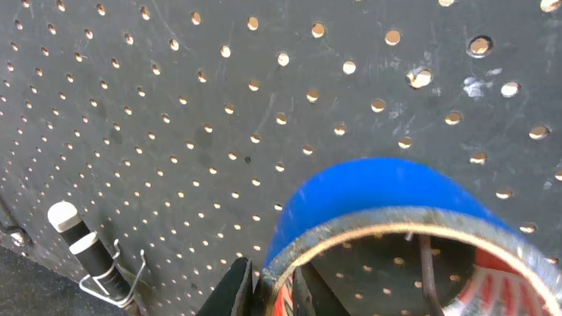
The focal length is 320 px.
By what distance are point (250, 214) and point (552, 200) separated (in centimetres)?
14.0

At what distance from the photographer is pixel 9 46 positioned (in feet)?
0.618

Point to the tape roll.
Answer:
[379, 198]

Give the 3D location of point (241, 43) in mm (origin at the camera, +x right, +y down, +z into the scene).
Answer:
(-17, -50, 137)

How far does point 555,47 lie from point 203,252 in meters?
0.216

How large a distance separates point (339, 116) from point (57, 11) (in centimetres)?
15.7

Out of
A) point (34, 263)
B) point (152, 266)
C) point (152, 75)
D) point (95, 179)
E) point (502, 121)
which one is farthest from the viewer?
point (34, 263)

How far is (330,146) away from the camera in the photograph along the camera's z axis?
0.147m

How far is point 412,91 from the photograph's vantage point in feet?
0.406

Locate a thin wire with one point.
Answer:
(430, 273)

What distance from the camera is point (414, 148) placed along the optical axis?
0.440 ft

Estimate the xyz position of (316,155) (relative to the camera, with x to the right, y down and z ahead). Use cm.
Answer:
(1.7, -0.1, 15.2)

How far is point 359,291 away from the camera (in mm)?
176

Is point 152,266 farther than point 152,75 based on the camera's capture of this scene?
Yes

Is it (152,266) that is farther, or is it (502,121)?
(152,266)

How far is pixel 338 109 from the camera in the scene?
0.450 ft

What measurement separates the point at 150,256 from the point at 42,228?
0.145 metres

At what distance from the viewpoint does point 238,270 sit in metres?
0.086

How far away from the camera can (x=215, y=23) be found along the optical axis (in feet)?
0.449
